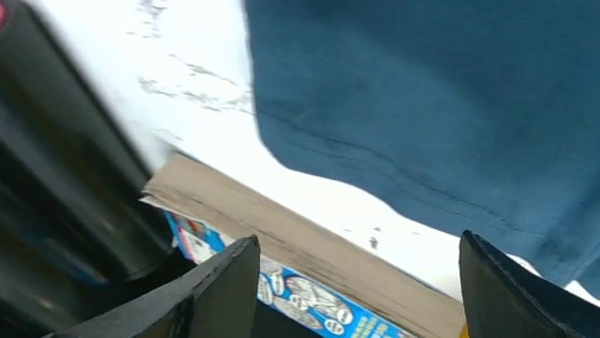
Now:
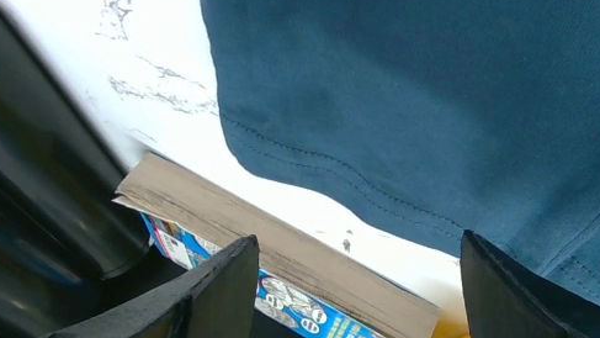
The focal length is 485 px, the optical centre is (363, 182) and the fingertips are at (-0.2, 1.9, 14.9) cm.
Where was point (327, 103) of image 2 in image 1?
[363, 92]
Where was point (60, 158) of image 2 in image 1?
[89, 159]
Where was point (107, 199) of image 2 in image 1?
[134, 199]
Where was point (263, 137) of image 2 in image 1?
[298, 129]
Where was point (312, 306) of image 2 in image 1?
[338, 306]
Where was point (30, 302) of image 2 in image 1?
[57, 302]
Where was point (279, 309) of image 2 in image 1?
[302, 310]
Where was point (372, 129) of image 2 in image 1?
[411, 119]
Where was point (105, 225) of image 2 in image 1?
[131, 226]
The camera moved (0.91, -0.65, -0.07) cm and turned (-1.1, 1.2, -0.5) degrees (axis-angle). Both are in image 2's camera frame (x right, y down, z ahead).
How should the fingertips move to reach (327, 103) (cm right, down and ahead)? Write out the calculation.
Same point in image 1: (363, 92)
Lens distortion: small
Without the rotation = (363, 92) rotated by (1.1, -1.2, 0.5) degrees = (354, 82)
Shift in x = 354 - 327 = 27 px
Pixels from centre = 354 - 363 = -9 px
Depth = (focal length × move right - pixels from centre × move ahead) / shift = (485 × 0.91 - (-9) × (-0.07)) / 27 = (441.35 - 0.63) / 27 = 440.72 / 27 = 16.3 cm
Right of the camera = (x - centre x) × depth / focal length = (327 - 363) × 16.3 / 485 = -1.2 cm
Down from the camera = (y - centre y) × depth / focal length = (103 - 182) × 16.3 / 485 = -2.7 cm
From the fingertips = (right, down, depth) - fingertips = (-1.2, -2.7, 16.3) - (-0.2, 1.9, 14.9) = (-1.0, -4.6, 1.4) cm
Between the fingers? no
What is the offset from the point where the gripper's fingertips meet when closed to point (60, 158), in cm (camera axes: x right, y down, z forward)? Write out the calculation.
Same point in image 1: (89, 159)
Lens distortion: small
Without the rotation = (89, 159) rotated by (1.1, -1.2, 0.5) degrees = (75, 147)
Shift in x = 75 - 60 = 15 px
Pixels from centre = 75 - 363 = -288 px
Depth = (focal length × move right - pixels from centre × move ahead) / shift = (485 × 0.91 - (-288) × (-0.07)) / 15 = (441.35 - 20.16) / 15 = 421.19 / 15 = 28.1 cm
Right of the camera = (x - centre x) × depth / focal length = (60 - 363) × 28.1 / 485 = -17.6 cm
Down from the camera = (y - centre y) × depth / focal length = (158 - 182) × 28.1 / 485 = -1.4 cm
From the fingertips = (right, down, depth) - fingertips = (-17.6, -1.4, 28.1) - (-0.2, 1.9, 14.9) = (-17.4, -3.3, 13.2) cm
Between the fingers? no
